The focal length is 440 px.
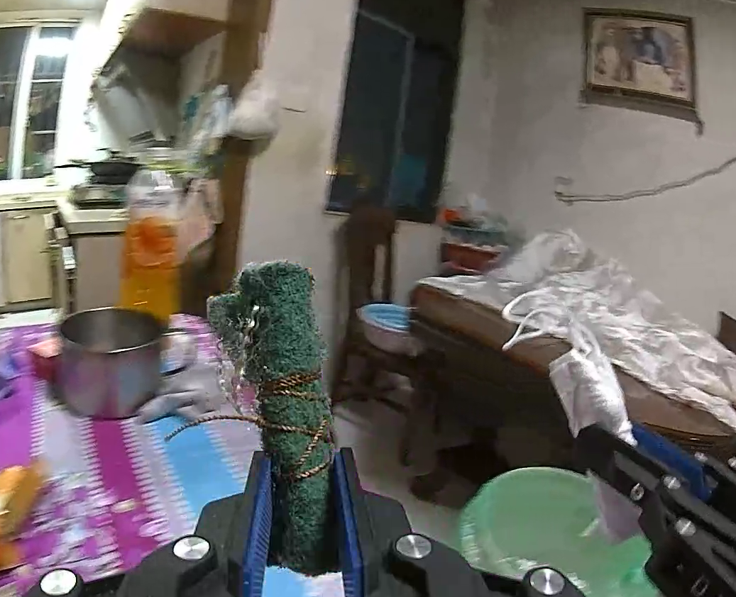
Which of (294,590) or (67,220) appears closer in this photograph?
(294,590)

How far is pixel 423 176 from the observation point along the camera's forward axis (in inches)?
87.65

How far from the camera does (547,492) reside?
0.484m

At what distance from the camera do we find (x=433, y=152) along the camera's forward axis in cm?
222.7

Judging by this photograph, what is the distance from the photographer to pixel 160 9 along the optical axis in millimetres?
1286

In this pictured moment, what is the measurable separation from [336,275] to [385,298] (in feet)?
0.839

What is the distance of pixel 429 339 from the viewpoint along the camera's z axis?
3.397 ft

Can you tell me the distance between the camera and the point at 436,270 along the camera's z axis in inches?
90.96

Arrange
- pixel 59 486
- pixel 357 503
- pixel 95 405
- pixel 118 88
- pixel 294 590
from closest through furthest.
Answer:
1. pixel 357 503
2. pixel 294 590
3. pixel 59 486
4. pixel 95 405
5. pixel 118 88

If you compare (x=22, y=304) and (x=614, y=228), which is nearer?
(x=614, y=228)

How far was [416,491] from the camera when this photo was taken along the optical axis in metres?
1.474

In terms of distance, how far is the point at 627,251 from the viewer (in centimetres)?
170.7

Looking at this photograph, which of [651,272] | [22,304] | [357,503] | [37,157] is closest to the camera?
[357,503]

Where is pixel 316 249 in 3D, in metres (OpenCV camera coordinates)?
(-0.207, -0.202, 1.760)

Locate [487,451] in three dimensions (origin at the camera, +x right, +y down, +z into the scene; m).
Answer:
(0.439, 0.528, 1.447)

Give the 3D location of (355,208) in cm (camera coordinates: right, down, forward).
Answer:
(-4.5, -36.2, 173.0)

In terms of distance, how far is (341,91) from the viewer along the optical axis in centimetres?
162.1

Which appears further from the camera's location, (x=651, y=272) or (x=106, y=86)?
(x=106, y=86)

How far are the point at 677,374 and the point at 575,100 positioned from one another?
151.6cm

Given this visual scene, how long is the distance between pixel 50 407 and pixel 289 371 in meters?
0.462

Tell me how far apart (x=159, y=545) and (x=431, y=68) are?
231.4 centimetres

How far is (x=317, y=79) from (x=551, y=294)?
3.728 feet

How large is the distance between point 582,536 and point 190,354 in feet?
2.027
